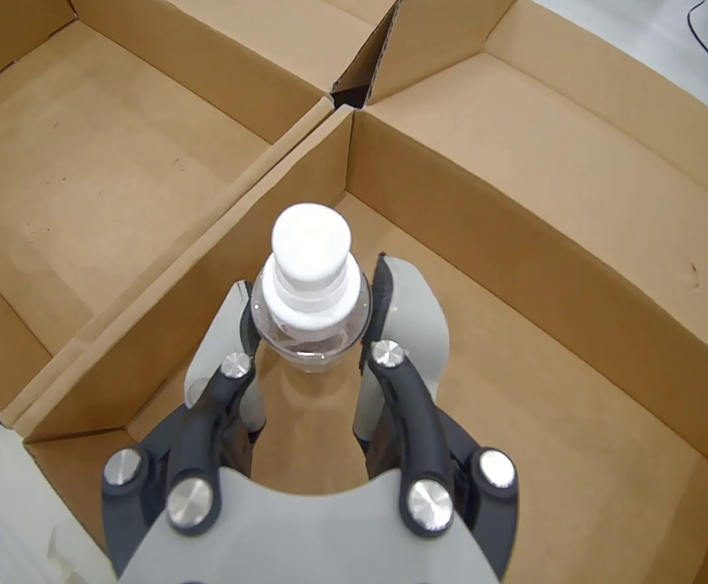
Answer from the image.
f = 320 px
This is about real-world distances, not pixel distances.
Work out how far pixel column 454, row 113 is from pixel column 367, row 171. Answer: Approx. 5.9 cm
Give the depth of pixel column 454, row 113 relative to the camera. Answer: Approx. 18.2 cm
distance from camera to pixel column 362, row 151? Answer: Approx. 18.1 cm
